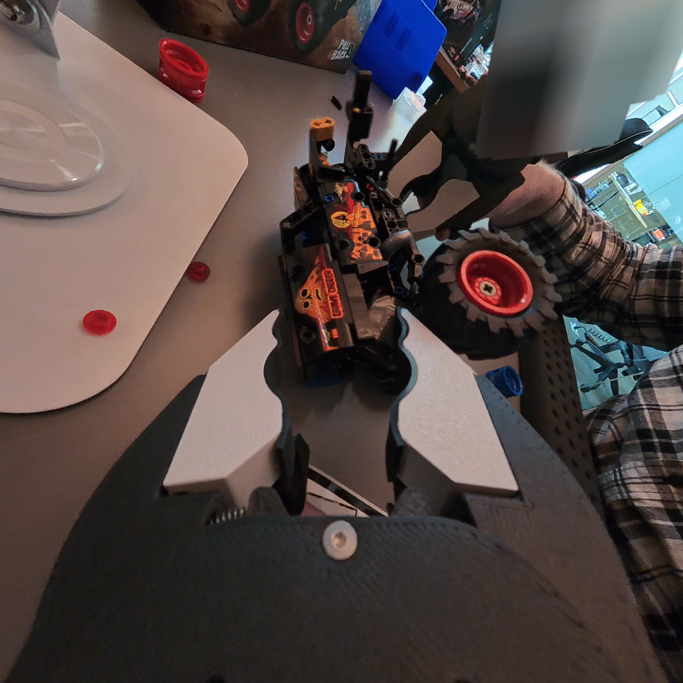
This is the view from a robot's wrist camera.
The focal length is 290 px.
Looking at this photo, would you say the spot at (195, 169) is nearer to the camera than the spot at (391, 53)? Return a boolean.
True
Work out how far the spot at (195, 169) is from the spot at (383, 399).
20.0 cm.
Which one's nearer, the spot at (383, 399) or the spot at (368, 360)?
The spot at (368, 360).
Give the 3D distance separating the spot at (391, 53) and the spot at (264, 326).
52.8 cm.
